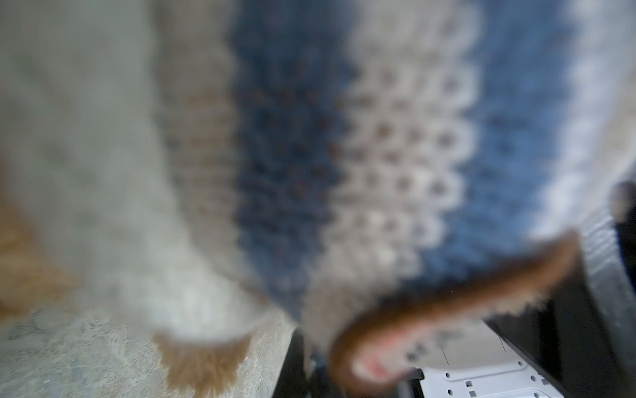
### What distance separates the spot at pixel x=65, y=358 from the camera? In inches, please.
About 6 inches

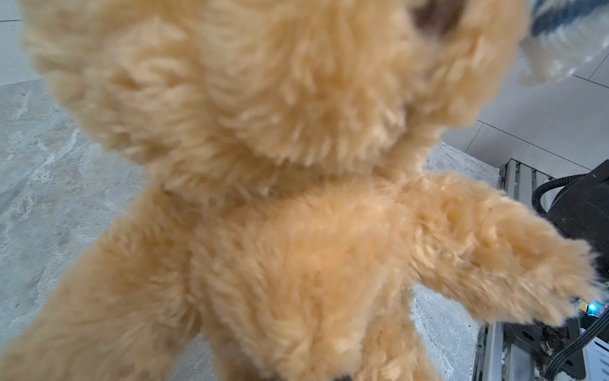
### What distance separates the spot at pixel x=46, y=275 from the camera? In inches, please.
About 10 inches

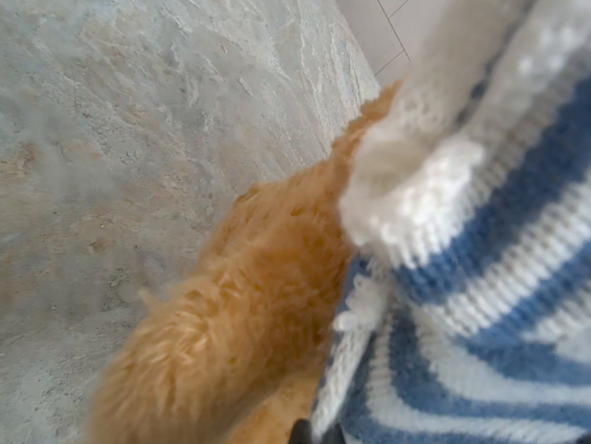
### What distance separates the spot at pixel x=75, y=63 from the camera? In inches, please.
About 11 inches

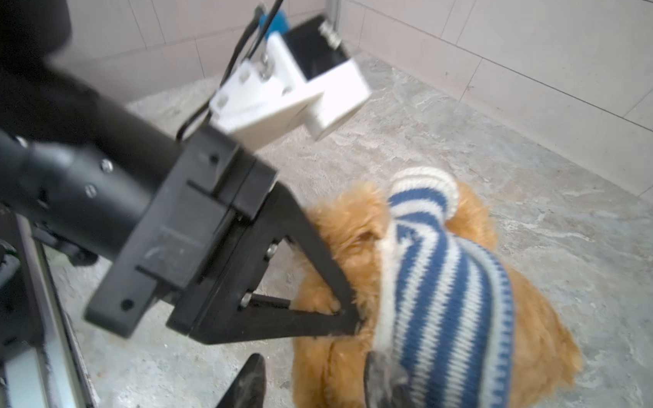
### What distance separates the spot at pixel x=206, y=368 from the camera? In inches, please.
About 9 inches

